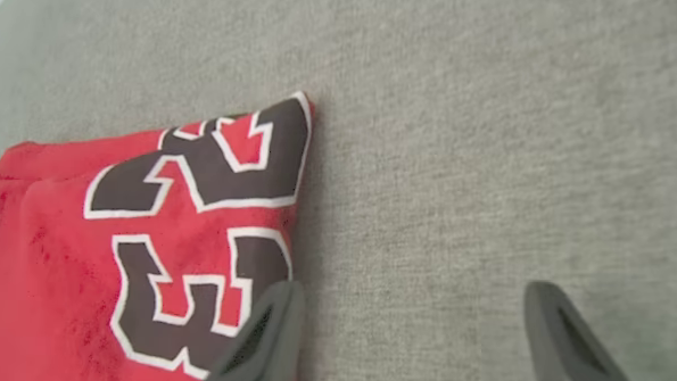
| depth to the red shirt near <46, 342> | 7.9 in |
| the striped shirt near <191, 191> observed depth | no striped shirt in view |
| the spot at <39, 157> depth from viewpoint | 11.1 in |
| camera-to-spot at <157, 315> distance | 7.1 in |
